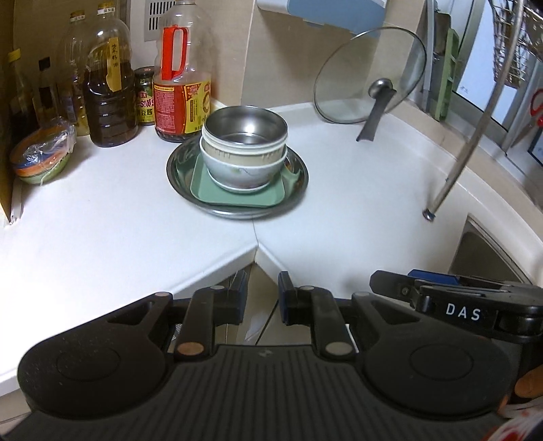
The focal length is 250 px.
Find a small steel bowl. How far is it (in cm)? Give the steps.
Position in the image: (238, 124)
Edges: (204, 123), (287, 127)
Apparent span = sqrt((287 - 204)^2 + (127 - 123)^2) = 83 px
True span: about 11.4 cm
Distance from the camera = focal length * true span / apparent span = 250 * 11.4 / 83 = 34.3 cm
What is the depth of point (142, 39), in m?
0.408
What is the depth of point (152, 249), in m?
0.292
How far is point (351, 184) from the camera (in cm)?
45.5
